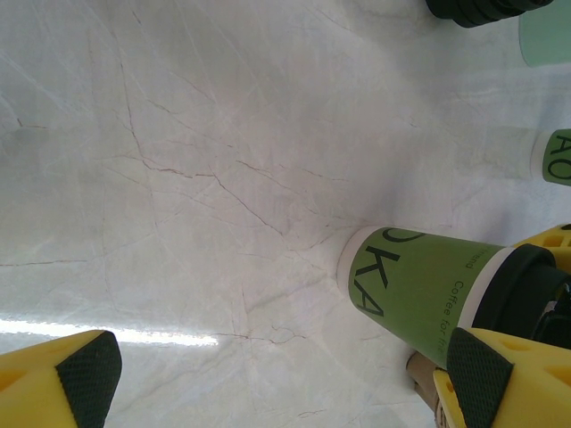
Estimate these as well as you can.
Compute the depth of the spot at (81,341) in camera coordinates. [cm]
8.1 centimetres or so.

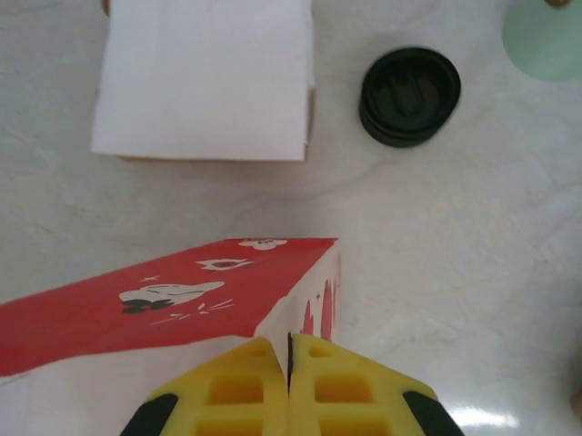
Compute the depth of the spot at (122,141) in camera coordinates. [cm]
33.7 centimetres or so.

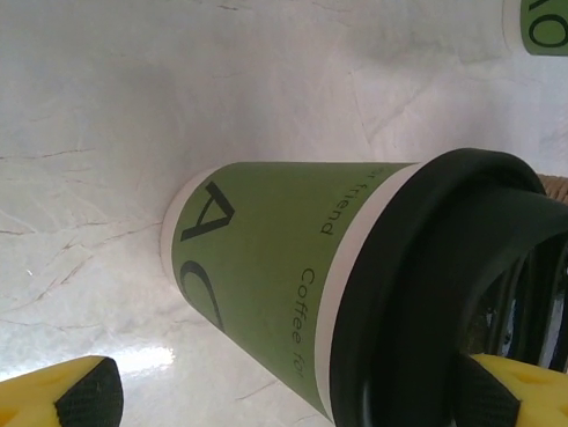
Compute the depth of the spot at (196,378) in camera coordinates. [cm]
20.2 centimetres or so.

